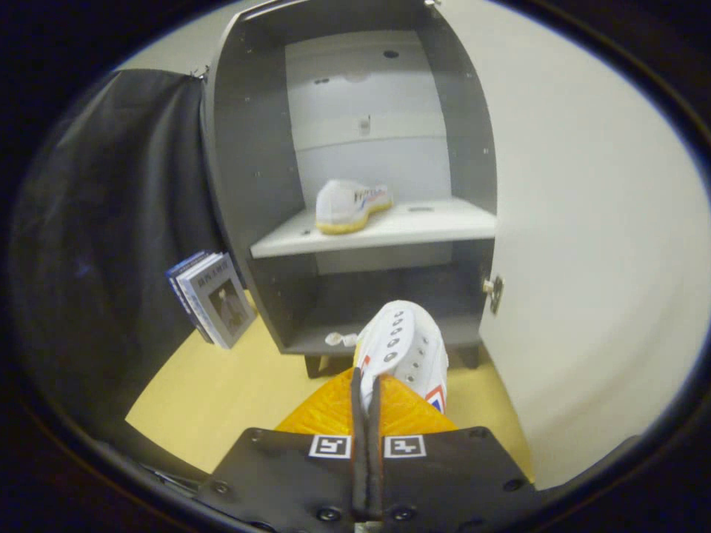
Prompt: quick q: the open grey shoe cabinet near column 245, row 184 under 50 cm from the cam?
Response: Yep

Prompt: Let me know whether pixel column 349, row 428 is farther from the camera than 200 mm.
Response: Nope

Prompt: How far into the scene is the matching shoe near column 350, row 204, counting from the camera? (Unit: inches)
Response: 11.1 in

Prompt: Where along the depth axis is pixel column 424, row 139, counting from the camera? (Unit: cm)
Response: 45.1 cm

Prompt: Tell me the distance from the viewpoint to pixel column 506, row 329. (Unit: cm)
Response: 25.3 cm

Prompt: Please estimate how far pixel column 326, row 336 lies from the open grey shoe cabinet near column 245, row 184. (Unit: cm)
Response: 30.2 cm

